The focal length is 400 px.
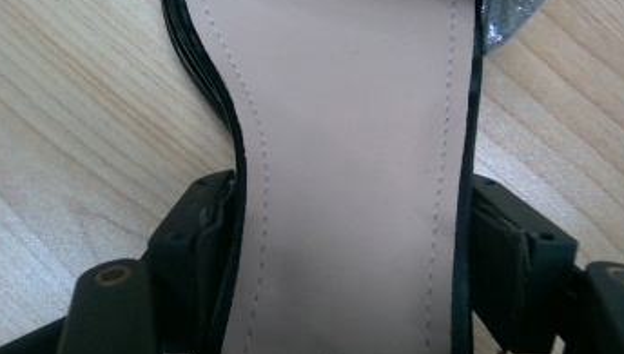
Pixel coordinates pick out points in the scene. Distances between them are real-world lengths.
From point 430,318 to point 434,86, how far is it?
0.046 metres

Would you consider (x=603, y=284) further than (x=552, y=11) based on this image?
No

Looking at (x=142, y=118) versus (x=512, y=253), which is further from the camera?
(x=142, y=118)

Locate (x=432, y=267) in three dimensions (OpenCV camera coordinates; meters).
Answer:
(0.023, 0.017, 0.075)

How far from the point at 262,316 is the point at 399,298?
0.085ft

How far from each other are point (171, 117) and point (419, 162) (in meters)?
0.071

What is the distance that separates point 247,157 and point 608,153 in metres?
0.106

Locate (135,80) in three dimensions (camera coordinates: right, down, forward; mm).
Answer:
(-51, -28, 112)

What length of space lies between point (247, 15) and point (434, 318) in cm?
7.3

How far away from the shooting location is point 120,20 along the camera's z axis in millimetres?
112

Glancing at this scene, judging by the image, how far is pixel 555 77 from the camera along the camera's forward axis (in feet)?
0.381

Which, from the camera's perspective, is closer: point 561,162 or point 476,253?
point 476,253

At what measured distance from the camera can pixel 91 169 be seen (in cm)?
11.0

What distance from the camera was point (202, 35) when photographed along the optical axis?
8.6 cm

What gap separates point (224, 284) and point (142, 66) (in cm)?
7.1

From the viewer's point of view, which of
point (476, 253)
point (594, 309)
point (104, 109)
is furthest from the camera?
point (104, 109)

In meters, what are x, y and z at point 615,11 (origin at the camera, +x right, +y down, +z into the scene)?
(0.091, -0.049, 0.118)

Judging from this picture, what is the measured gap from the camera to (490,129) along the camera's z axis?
0.115m

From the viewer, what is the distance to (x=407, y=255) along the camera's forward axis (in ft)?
0.248

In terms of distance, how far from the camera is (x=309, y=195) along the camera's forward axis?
0.257ft

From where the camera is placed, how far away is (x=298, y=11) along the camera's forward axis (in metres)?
0.087

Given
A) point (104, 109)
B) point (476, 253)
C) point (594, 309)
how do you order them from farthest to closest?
point (104, 109) → point (476, 253) → point (594, 309)

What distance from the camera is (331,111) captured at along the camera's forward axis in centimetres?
8.2
